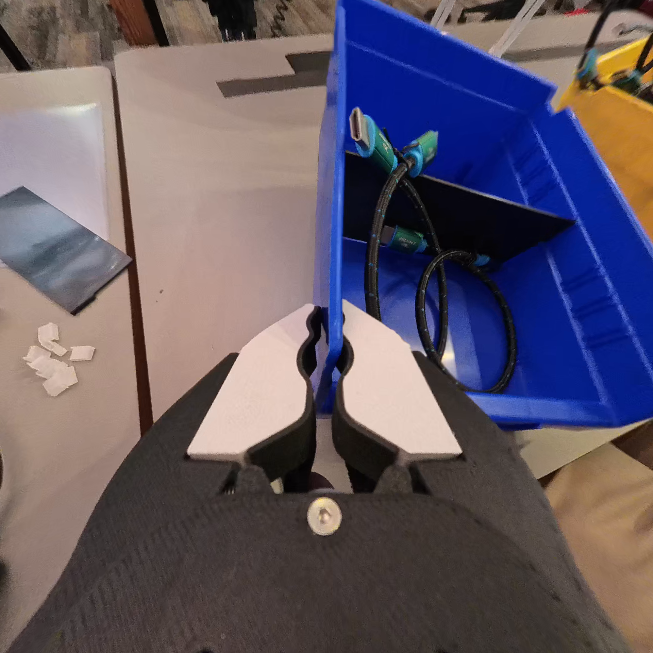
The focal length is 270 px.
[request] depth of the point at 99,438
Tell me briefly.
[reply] 0.207 m or so.
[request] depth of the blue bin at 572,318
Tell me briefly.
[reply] 0.203 m or so.
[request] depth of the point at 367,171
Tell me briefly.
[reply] 0.185 m or so.
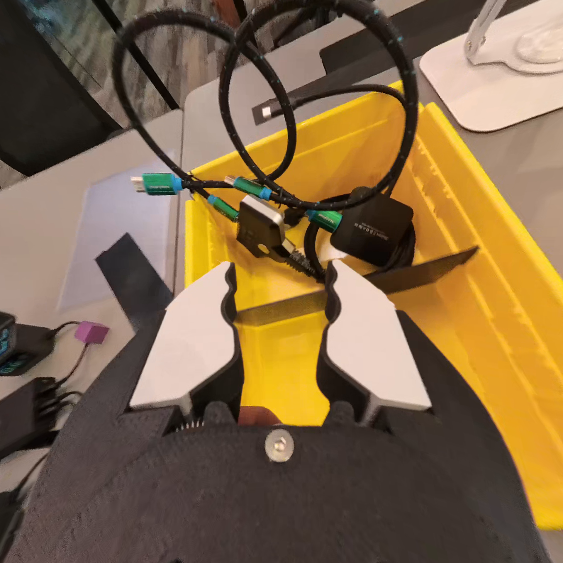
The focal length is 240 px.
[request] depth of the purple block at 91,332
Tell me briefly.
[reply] 0.326 m or so.
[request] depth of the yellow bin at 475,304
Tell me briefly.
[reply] 0.173 m or so.
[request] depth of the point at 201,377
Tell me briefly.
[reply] 0.066 m or so.
